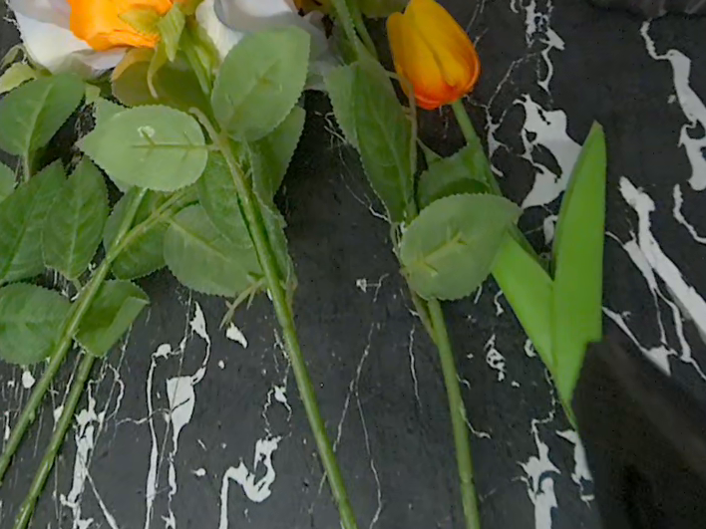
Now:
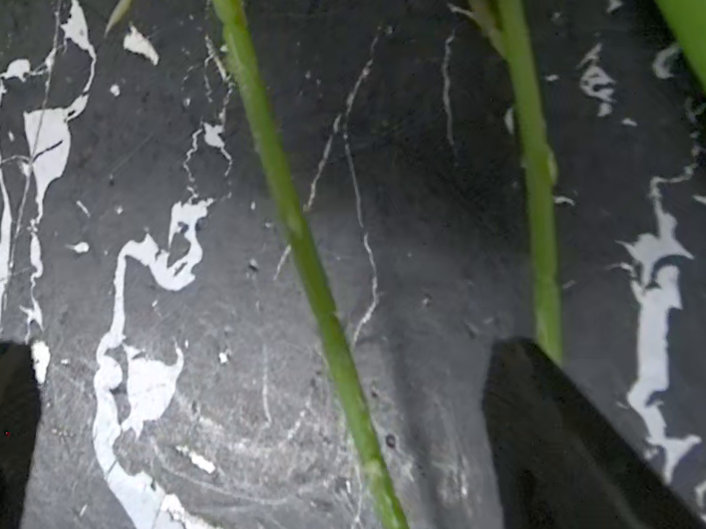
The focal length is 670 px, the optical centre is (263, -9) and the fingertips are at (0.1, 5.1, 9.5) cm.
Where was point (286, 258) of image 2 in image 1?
[325, 477]
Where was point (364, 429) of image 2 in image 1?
out of view
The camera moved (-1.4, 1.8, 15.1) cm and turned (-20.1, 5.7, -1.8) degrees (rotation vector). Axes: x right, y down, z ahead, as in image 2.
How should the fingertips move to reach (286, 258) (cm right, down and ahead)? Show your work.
Same point in image 1: (325, 477)
Lens distortion: small, but non-square pixels can throw off triangulation
Estimated depth: about 16.1 cm
Right of the camera: about 0.6 cm
Down from the camera: about 6.0 cm
Offset = (right, down, depth) - fingertips = (0.6, 6.0, 16.1) - (0.1, 5.1, 9.5) = (0.5, 0.9, 6.6) cm
Between the fingers? no
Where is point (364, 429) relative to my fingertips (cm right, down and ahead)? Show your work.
Same point in image 1: out of view, so can't triangulate
Estimated depth: about 14.3 cm
Right of the camera: about 2.2 cm
Down from the camera: about 8.7 cm
Offset = (right, down, depth) - fingertips = (2.2, 8.7, 14.3) - (0.1, 5.1, 9.5) = (2.1, 3.6, 4.8) cm
Between the fingers? no
